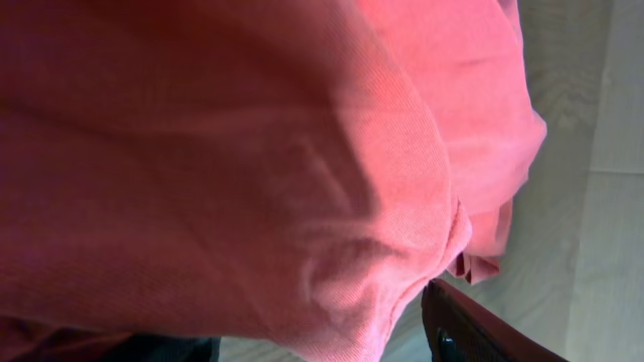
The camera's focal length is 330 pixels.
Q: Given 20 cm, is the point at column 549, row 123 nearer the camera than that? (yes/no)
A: no
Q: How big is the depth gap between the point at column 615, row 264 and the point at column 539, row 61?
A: Close to 25.1 cm.
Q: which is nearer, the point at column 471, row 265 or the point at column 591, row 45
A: It's the point at column 471, row 265.
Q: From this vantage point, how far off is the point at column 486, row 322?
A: That's 6.6 cm.
